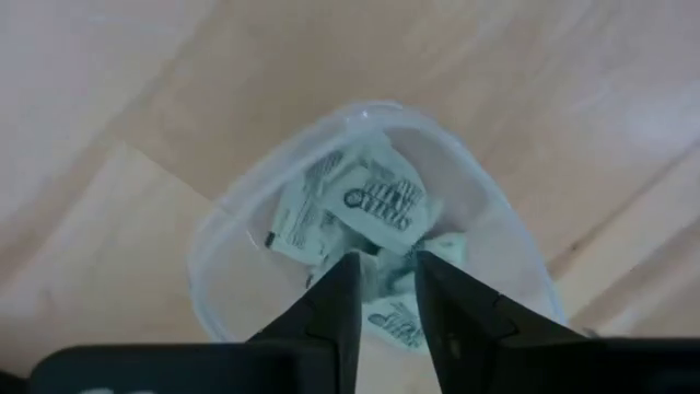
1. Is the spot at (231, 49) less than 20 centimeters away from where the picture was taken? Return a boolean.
true
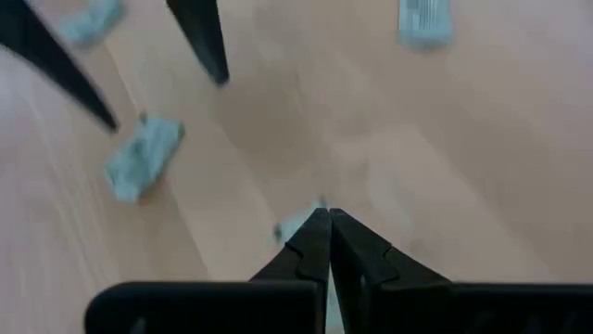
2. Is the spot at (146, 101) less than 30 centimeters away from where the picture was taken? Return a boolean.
true
